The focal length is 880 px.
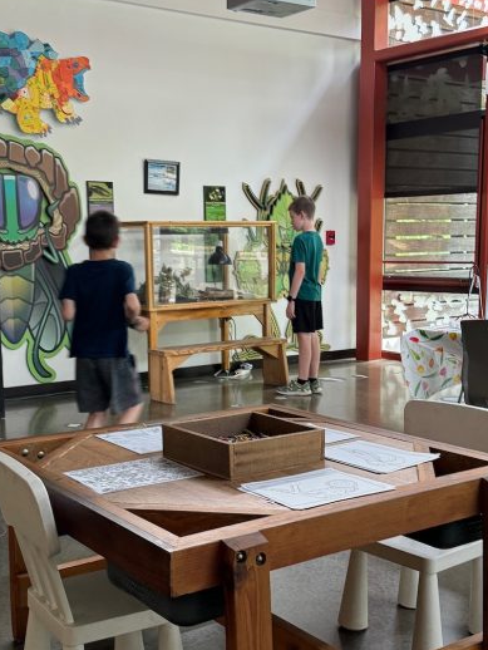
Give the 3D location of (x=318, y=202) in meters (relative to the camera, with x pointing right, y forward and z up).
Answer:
(0.75, 9.06, 1.24)

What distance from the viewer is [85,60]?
7.33m

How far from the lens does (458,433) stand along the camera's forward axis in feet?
9.17

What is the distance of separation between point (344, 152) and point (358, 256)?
109 cm

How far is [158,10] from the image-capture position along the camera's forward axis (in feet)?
25.5

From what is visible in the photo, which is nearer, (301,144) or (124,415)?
(124,415)

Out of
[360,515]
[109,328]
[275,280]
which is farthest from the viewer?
[275,280]

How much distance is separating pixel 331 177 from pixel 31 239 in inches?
135

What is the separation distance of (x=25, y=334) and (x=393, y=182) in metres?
4.18

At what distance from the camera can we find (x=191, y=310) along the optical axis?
7.42 meters

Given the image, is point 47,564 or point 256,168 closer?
point 47,564

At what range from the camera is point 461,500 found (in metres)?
2.14

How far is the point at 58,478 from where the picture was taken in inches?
86.1

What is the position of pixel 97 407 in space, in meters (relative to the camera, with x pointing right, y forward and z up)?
(-0.75, 4.42, -0.42)

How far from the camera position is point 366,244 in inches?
362

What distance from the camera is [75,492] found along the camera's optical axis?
2.05 metres

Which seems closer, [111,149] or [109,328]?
[109,328]

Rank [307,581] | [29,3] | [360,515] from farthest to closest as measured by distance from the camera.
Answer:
1. [29,3]
2. [307,581]
3. [360,515]

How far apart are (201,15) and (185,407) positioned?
3698 mm

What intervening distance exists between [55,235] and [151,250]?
2.63 ft

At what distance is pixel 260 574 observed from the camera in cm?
176

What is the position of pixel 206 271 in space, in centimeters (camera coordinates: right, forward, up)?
(-33, 772, 46)

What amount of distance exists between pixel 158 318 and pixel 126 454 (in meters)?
4.79
